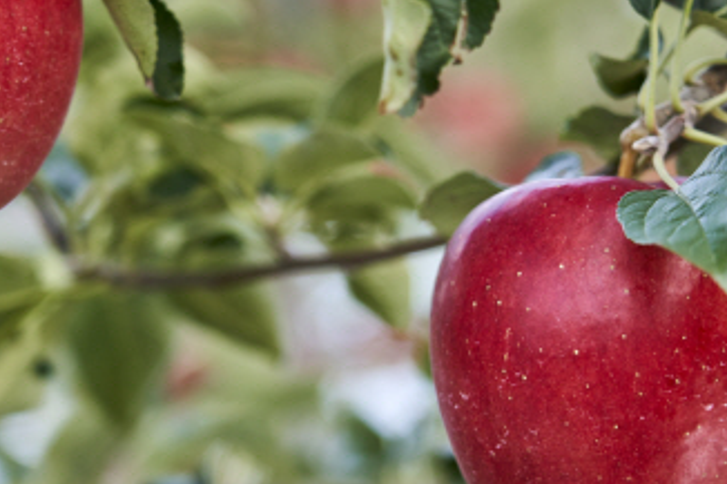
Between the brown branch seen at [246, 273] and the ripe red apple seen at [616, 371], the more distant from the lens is the brown branch.
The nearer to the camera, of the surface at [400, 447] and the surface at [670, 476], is the surface at [670, 476].
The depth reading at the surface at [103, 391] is 68.2 cm.
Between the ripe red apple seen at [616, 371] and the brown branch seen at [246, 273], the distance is 22.3 cm.
